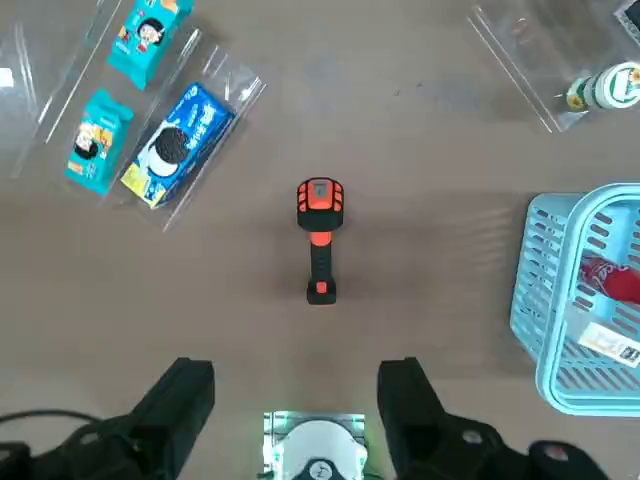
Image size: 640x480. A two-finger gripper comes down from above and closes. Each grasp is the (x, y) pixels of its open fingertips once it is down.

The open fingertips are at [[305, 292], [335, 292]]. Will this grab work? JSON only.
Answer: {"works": false, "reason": "off_balance"}

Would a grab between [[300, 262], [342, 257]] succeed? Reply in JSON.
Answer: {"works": true}

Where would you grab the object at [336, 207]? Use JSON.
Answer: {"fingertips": [[304, 242], [336, 242]]}

